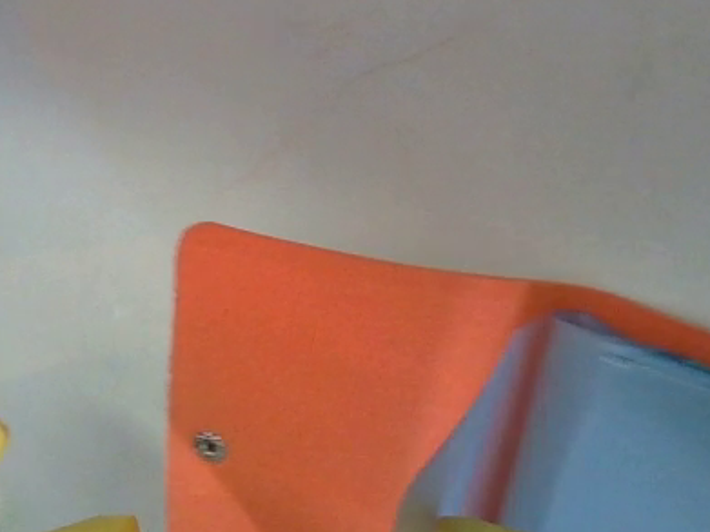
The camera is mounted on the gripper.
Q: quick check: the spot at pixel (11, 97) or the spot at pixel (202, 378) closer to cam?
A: the spot at pixel (202, 378)
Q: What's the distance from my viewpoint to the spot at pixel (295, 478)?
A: ~7.2 in
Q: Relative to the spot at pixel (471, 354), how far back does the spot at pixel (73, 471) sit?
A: ~5.4 in
